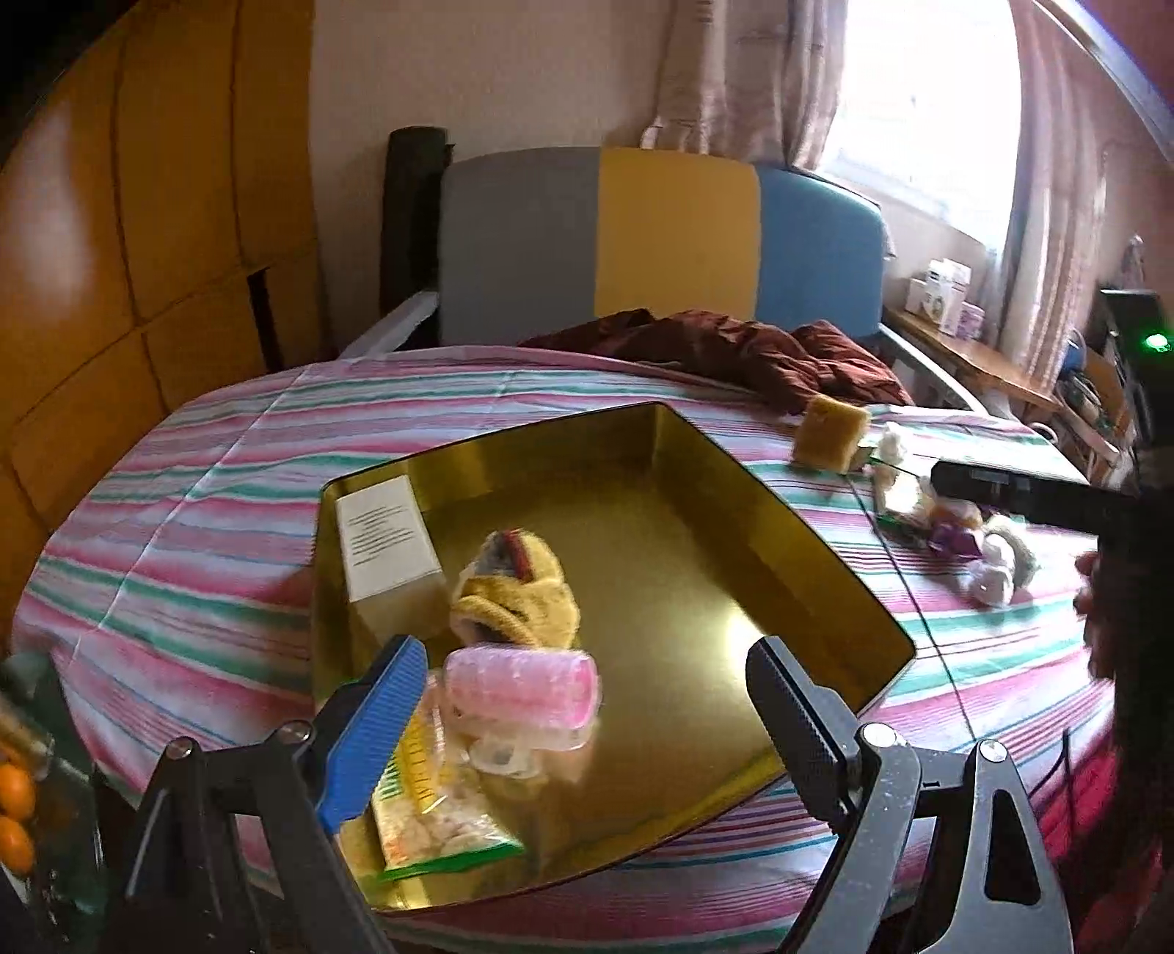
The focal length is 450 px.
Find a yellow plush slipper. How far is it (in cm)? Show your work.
Location: (525, 588)
Endpoints: (454, 584), (572, 591)
Apparent size = √((572 − 454)² + (591 − 584)²) = 118 px
Actual size ≈ 6.2 cm
Depth = focal length × actual size / apparent size = 450 × 6.2 / 118 = 23.6 cm
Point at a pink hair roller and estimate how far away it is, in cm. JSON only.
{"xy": [525, 690], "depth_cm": 18.6}
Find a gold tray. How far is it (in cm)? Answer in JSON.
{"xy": [783, 561], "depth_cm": 27.7}
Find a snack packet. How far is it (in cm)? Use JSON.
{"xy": [441, 823], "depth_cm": 15.0}
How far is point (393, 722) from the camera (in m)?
0.088
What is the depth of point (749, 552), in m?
0.304
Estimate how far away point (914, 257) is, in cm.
104.7
